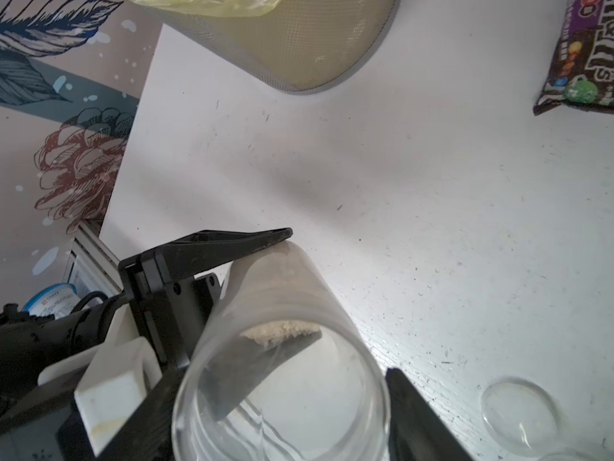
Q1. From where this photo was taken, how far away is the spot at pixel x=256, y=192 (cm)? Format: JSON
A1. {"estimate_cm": 41.9}

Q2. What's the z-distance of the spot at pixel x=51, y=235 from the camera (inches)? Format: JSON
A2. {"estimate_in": 22.6}

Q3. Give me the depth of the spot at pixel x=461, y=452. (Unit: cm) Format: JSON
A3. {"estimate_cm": 6.9}

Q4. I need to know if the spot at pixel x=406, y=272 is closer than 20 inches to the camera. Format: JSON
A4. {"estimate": true}

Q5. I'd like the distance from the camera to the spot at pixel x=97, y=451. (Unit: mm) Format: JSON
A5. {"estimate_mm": 99}

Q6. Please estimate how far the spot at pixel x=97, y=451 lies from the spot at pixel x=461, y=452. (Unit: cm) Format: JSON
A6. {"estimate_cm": 11.1}

